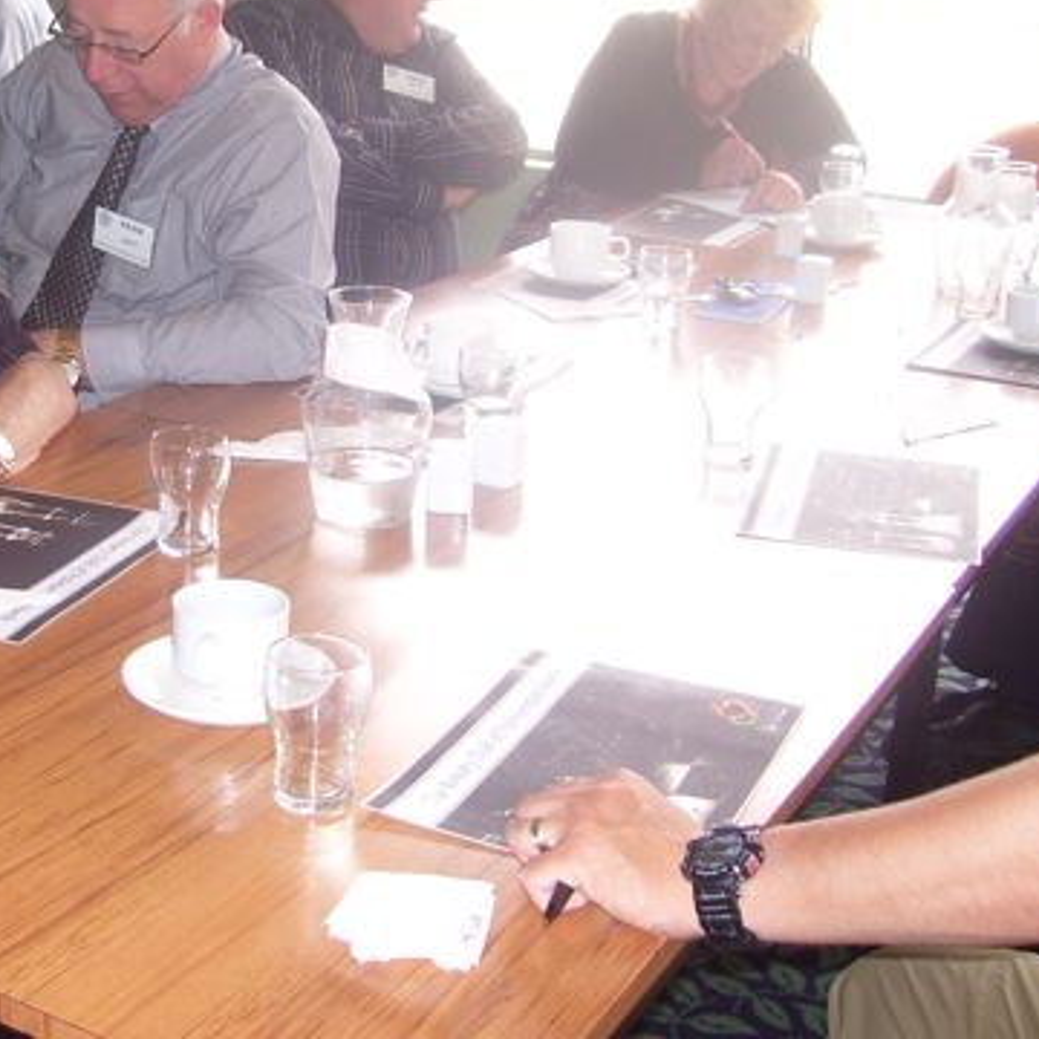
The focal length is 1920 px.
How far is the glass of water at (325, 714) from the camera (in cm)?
129.0
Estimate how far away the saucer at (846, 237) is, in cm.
296.2
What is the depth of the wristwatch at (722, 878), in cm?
115.5
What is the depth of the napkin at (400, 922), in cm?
115.8
